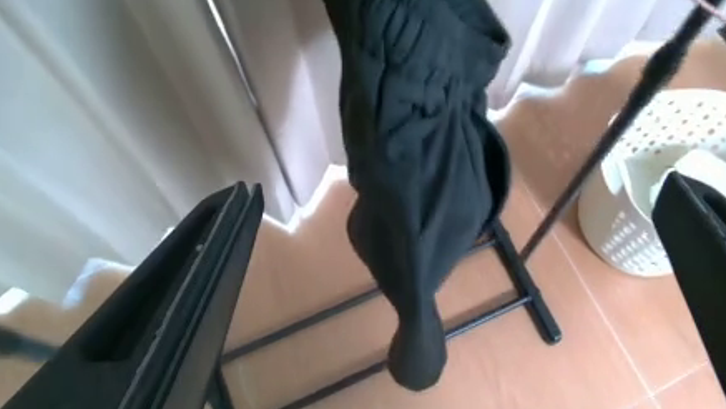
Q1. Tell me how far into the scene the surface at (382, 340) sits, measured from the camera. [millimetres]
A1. about 1285 mm

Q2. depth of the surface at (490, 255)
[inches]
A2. about 53.7 in

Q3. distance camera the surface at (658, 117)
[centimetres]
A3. about 124.5 cm

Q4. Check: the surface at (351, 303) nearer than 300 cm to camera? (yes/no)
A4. yes

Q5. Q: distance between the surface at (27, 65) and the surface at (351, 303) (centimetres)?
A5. about 80.2 cm

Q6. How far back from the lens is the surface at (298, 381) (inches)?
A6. about 49.6 in

